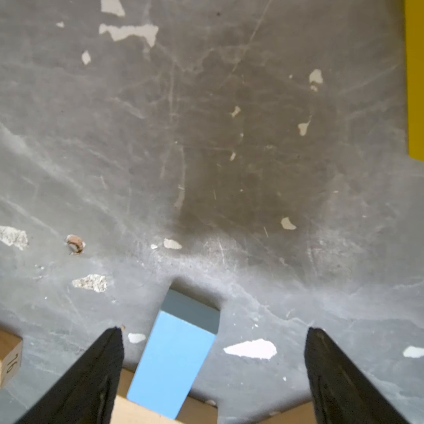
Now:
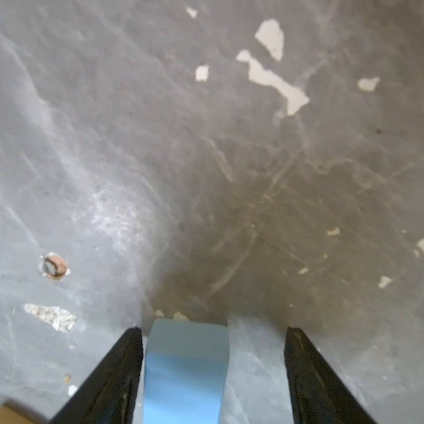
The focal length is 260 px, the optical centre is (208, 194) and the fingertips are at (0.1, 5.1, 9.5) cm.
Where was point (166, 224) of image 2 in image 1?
[121, 174]
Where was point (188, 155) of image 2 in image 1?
[108, 117]
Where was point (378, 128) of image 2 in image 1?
[216, 12]
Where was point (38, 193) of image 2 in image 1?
[42, 197]
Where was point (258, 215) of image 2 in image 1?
[174, 131]
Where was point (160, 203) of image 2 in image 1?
[110, 161]
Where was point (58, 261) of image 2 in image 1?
[76, 240]
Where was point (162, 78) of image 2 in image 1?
[67, 76]
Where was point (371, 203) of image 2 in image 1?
[249, 70]
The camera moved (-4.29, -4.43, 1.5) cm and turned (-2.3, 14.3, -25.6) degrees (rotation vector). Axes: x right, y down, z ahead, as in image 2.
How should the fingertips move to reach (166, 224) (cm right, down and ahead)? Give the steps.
Match in image 1: (121, 174)
Lens distortion: small
Without the rotation = (121, 174) rotated by (2.3, -14.3, 25.6) degrees = (65, 105)
Disparity in y = 105 - 224 = -119 px
Pixels from centre = 105 - 194 = -89 px
Depth = (focal length × move down - pixels from centre × move ahead) / disparity = (260 × (-4.43) - (-89) × 1.5) / (-119) = (-1151.8 - (-133.5)) / (-119) = -1018.3 / (-119) = 8.6 cm
Right of the camera = (x - centre x) × depth / focal length = (166 - 208) × 8.6 / 260 = -1.4 cm
Down from the camera = (y - centre y) × depth / focal length = (224 - 194) × 8.6 / 260 = 1.0 cm
Offset = (right, down, depth) - fingertips = (-1.4, 1.0, 8.6) - (0.1, 5.1, 9.5) = (-1.5, -4.1, -0.9) cm
Would the fingertips close on that exact spot? no
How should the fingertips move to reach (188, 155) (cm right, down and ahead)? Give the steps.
Match in image 1: (108, 117)
Lens distortion: small
Without the rotation = (108, 117) rotated by (2.3, -14.3, 25.6) degrees = (79, 39)
Disparity in y = 39 - 155 = -116 px
Pixels from centre = 39 - 194 = -155 px
Depth = (focal length × move down - pixels from centre × move ahead) / disparity = (260 × (-4.43) - (-155) × 1.5) / (-116) = (-1151.8 - (-232.5)) / (-116) = -919.3 / (-116) = 7.9 cm
Right of the camera = (x - centre x) × depth / focal length = (188 - 208) × 7.9 / 260 = -0.6 cm
Down from the camera = (y - centre y) × depth / focal length = (155 - 194) × 7.9 / 260 = -1.2 cm
Offset = (right, down, depth) - fingertips = (-0.6, -1.2, 7.9) - (0.1, 5.1, 9.5) = (-0.7, -6.3, -1.6) cm
Would the fingertips close on that exact spot? no
